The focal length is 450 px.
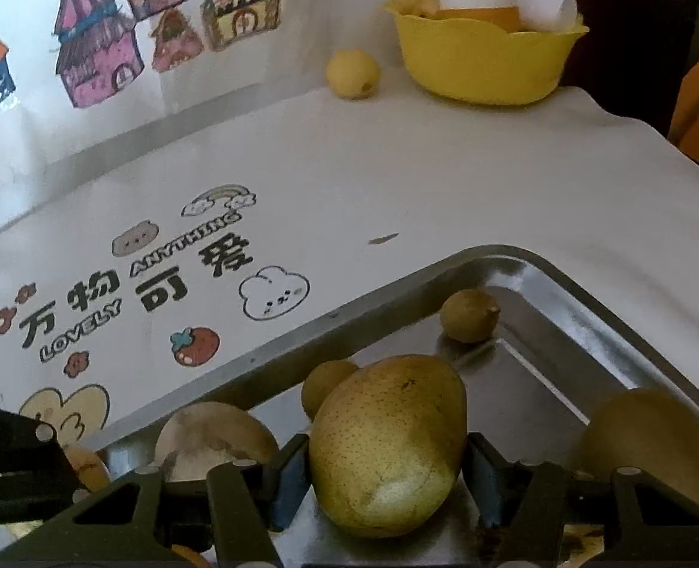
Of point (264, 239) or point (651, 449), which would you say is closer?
point (651, 449)

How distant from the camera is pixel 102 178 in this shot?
379mm

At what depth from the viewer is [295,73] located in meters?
0.445

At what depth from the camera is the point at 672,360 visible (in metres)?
0.188

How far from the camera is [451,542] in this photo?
14.7 cm

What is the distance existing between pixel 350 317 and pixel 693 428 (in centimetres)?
16.1

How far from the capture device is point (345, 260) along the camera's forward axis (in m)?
0.269

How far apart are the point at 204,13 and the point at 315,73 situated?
149 millimetres

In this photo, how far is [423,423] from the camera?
114 millimetres

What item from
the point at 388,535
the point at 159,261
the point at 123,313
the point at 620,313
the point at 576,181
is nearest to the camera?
the point at 388,535

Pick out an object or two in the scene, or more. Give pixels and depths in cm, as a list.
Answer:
- yellow-green pear [389,451]: 11.0 cm
- yellow bowl [485,56]: 35.2 cm
- tray [543,393]: 19.0 cm
- lemon [353,73]: 42.0 cm
- white printed tablecloth [324,175]: 33.9 cm

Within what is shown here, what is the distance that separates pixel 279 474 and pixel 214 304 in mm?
163

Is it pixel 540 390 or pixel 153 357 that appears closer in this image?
pixel 540 390

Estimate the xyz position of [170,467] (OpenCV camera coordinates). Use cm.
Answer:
(-6.5, 6.3, 14.1)

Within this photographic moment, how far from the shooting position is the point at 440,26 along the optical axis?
1.117 ft

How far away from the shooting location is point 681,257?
25.2cm

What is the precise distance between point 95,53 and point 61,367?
0.273 metres

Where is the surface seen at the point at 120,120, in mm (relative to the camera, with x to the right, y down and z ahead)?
(-213, -156, 358)
